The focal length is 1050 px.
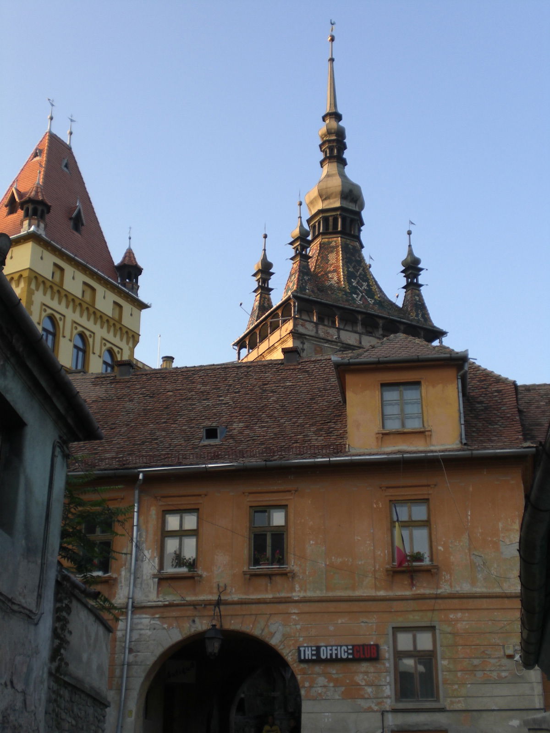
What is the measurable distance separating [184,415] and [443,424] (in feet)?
20.6

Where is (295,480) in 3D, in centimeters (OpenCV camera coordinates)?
(41, 231, 2136)

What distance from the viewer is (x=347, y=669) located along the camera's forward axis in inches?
773

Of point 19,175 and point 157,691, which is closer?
point 157,691

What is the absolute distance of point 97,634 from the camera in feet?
50.2

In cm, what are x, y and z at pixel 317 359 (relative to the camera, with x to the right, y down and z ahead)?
(106, -18, 2608)

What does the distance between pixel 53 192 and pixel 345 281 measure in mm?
19968

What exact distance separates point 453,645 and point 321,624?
250 cm

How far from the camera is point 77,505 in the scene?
1773 centimetres

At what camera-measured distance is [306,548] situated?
68.2 ft

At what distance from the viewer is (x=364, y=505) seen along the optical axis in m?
20.9

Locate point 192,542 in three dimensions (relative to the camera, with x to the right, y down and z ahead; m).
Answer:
(-1.68, 3.57, 21.41)

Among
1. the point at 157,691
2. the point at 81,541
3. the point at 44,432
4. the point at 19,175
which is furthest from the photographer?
the point at 19,175

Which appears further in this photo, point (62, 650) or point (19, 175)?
point (19, 175)

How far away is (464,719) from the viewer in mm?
18938

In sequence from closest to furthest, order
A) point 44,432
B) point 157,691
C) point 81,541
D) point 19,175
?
point 44,432
point 81,541
point 157,691
point 19,175

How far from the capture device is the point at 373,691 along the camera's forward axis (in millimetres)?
19406

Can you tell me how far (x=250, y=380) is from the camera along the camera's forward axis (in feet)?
83.9

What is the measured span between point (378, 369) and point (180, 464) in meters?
4.56

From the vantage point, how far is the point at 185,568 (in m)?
21.1

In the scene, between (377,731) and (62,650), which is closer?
(62,650)

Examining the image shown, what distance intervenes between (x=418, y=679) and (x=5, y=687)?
10.1m

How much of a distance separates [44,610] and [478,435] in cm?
1129
